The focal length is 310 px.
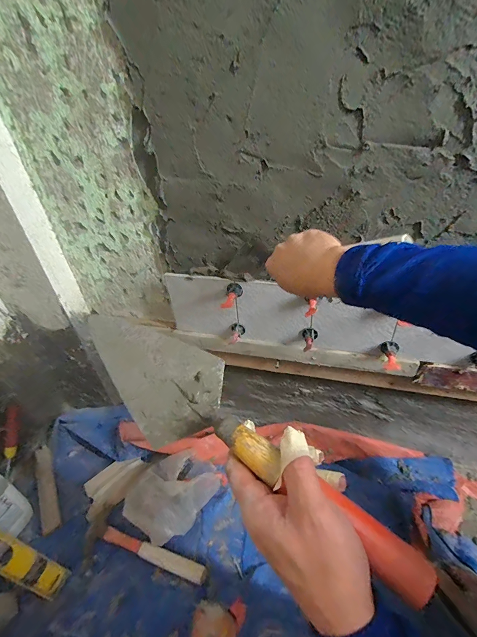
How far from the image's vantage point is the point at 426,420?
75.1cm

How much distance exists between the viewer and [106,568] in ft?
2.31

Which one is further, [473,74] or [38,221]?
[38,221]

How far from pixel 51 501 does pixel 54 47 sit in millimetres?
974

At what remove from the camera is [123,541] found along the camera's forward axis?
736 millimetres

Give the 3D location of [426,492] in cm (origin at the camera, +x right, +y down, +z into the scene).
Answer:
(45.5, 42.2, 75.8)

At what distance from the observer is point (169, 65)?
1.408 feet

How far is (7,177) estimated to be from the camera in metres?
0.57

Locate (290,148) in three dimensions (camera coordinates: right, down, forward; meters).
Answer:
(0.075, -0.246, 0.453)

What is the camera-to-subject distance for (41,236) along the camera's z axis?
0.65m

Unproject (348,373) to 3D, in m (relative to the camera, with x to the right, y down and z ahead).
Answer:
(0.238, 0.118, 0.678)

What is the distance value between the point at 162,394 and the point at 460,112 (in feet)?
1.58

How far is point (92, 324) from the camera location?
1.046ft

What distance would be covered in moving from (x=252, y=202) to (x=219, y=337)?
30.4 cm

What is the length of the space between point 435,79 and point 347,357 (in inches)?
17.78

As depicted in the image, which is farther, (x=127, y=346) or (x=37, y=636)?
(x=37, y=636)

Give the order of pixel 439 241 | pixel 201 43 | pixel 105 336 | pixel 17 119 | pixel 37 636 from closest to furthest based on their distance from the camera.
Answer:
pixel 105 336 → pixel 201 43 → pixel 439 241 → pixel 17 119 → pixel 37 636

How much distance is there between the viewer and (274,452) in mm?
257

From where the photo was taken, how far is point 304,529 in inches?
8.04

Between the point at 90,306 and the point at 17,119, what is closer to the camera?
the point at 17,119

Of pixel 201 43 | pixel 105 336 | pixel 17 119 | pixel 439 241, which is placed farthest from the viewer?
pixel 17 119

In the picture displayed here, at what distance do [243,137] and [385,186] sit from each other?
0.22 meters

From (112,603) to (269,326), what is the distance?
66.1 cm
